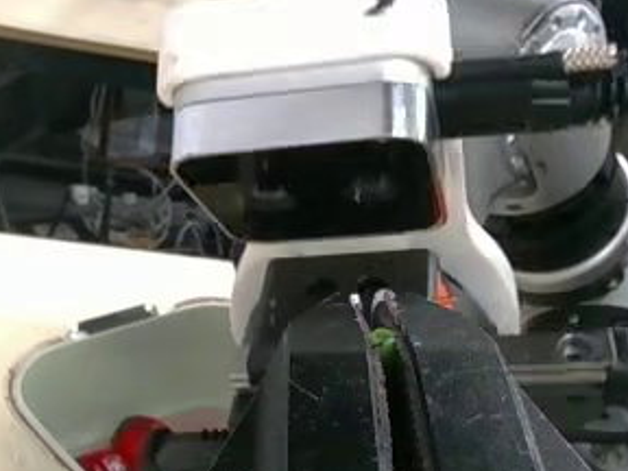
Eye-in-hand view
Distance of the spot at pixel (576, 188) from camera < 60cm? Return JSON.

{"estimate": true}

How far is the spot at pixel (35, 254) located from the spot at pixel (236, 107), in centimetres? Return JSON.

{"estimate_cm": 50.2}

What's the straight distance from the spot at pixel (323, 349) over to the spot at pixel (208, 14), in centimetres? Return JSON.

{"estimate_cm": 8.7}

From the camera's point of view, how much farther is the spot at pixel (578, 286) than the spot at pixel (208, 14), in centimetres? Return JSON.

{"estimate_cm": 16.8}

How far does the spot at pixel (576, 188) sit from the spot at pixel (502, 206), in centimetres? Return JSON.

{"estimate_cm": 2.5}

